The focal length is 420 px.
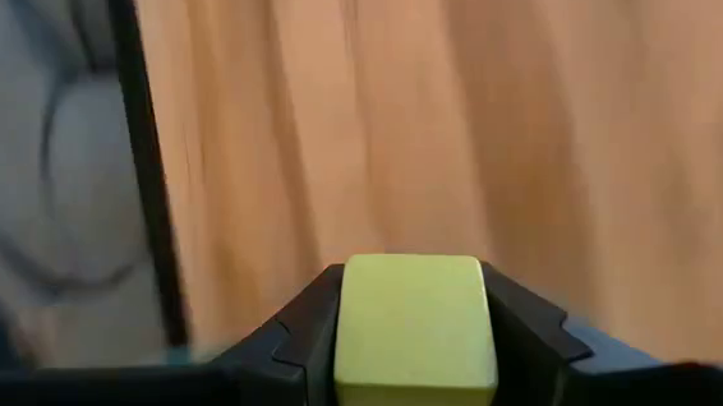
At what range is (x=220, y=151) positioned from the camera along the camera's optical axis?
24.8 cm

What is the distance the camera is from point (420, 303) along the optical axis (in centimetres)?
8.3

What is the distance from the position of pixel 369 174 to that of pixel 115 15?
0.20 m

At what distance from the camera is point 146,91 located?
26.6cm

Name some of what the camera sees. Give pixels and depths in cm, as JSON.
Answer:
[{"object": "yellow-green block", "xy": [413, 321], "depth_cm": 8.1}]

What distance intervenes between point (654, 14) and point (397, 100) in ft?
0.38

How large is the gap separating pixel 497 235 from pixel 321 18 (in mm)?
146

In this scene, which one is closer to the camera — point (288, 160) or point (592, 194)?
point (592, 194)

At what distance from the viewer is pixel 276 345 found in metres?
0.07

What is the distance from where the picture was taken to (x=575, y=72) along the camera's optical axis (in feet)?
0.61

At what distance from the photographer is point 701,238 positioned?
169mm

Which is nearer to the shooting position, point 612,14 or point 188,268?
point 612,14

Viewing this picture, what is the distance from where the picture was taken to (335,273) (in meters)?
0.10

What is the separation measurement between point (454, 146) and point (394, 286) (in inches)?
5.15

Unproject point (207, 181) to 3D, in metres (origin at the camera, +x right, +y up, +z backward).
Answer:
(-0.092, 0.012, -0.251)

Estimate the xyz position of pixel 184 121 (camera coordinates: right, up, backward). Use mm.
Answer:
(-107, 49, -256)

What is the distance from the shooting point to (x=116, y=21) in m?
0.27
